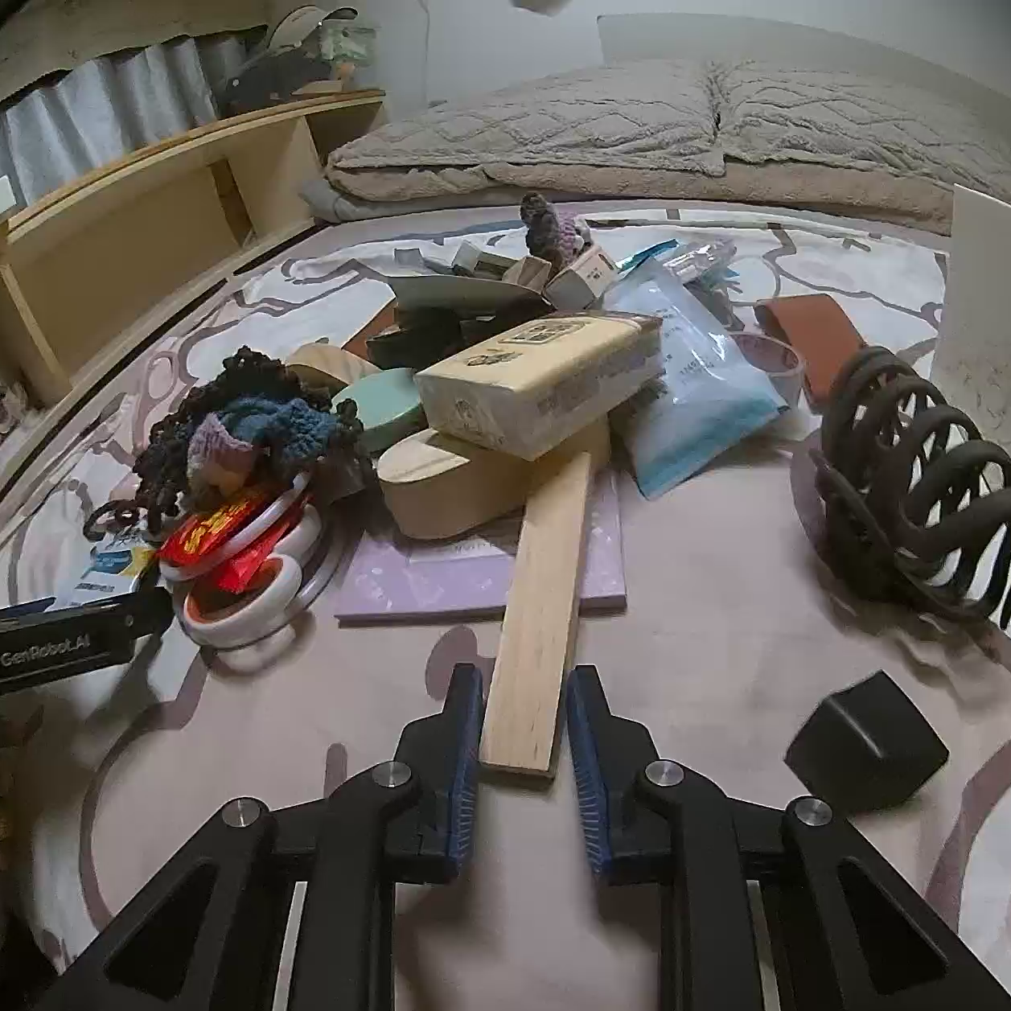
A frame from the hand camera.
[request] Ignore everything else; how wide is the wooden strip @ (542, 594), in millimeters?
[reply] Approx. 19 mm
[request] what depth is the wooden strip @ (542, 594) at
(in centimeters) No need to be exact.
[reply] Approx. 13 cm
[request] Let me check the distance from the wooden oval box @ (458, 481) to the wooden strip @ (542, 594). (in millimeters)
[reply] Approx. 48 mm
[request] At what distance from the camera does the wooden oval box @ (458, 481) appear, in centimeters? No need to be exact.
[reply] Approx. 15 cm
